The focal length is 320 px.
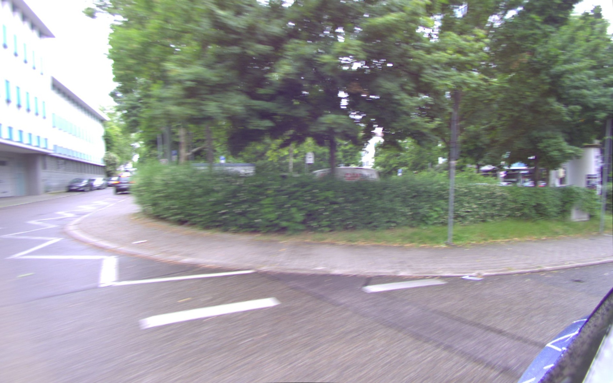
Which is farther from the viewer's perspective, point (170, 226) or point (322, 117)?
point (170, 226)

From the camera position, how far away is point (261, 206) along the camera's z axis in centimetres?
799

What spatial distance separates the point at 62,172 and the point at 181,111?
129ft

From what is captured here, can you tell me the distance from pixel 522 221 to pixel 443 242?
418 cm

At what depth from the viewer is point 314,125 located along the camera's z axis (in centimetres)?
710

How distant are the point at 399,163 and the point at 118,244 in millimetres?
33092

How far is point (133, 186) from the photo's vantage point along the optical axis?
11.2 metres

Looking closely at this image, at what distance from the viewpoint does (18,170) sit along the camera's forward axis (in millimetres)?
28791

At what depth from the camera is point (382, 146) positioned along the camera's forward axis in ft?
37.4

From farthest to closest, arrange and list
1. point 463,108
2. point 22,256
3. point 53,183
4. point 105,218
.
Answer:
point 53,183 > point 105,218 > point 463,108 > point 22,256

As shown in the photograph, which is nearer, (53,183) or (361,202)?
(361,202)

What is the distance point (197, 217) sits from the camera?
337 inches

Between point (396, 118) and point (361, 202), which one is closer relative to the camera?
point (396, 118)

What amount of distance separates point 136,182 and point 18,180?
27586 millimetres

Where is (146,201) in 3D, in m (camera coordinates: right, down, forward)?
(-5.02, 0.41, 10.21)

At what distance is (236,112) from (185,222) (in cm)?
442

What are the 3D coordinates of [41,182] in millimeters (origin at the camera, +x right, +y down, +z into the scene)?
(-25082, -519, 30473)

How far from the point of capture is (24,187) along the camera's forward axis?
29.5 metres

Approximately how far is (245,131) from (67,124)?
4178 centimetres

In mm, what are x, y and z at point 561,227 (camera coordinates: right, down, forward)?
(8706, 1278, 10669)

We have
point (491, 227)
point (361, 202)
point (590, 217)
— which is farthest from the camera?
point (590, 217)

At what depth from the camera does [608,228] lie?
11.5m

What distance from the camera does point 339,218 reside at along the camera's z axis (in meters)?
8.52
